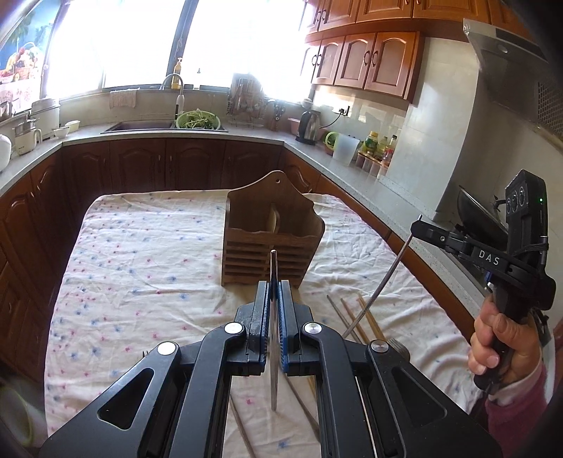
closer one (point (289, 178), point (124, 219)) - Point (124, 219).
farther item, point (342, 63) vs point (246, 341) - Point (342, 63).
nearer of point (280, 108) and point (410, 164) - Point (410, 164).
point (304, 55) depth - 55.4 in.
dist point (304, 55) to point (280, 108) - 23.9 in.
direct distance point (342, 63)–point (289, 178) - 34.9 in.
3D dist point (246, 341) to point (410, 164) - 42.2 in.
